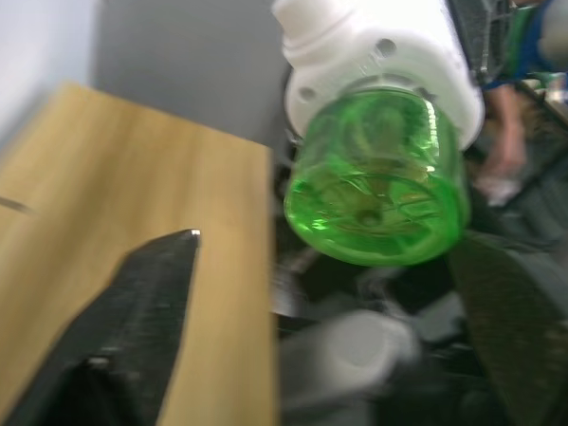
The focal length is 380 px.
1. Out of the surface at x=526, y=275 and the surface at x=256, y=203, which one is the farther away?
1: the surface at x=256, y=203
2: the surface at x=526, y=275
1: the surface at x=256, y=203
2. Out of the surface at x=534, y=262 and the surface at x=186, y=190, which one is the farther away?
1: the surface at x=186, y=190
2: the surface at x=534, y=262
1: the surface at x=186, y=190
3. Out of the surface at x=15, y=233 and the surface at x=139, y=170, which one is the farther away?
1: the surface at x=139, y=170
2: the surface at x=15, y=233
1: the surface at x=139, y=170
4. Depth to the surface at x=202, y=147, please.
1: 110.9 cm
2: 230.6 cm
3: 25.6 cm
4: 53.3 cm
4: 53.3 cm
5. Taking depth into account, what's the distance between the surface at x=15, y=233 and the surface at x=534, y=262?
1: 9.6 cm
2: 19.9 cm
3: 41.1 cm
3: 41.1 cm
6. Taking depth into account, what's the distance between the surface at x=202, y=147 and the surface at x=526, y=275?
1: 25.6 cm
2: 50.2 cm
2: 50.2 cm
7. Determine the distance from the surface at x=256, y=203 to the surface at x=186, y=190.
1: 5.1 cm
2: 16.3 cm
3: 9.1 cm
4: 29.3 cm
3: 9.1 cm
